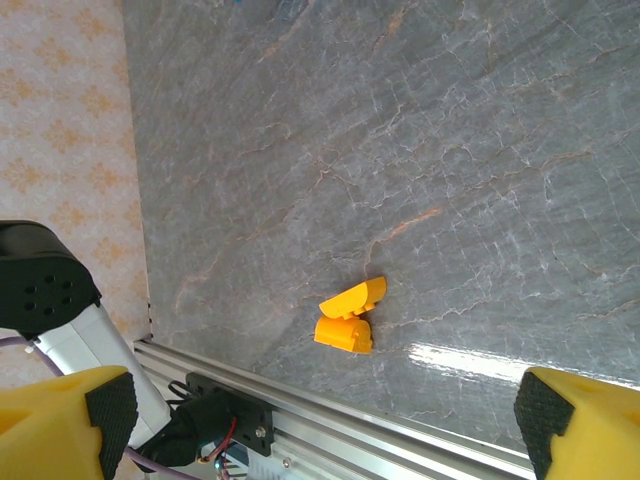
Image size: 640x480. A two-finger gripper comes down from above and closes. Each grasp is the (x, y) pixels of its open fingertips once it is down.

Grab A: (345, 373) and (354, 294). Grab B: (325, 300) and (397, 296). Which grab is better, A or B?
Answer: B

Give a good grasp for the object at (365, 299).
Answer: [[327, 293], [381, 320]]

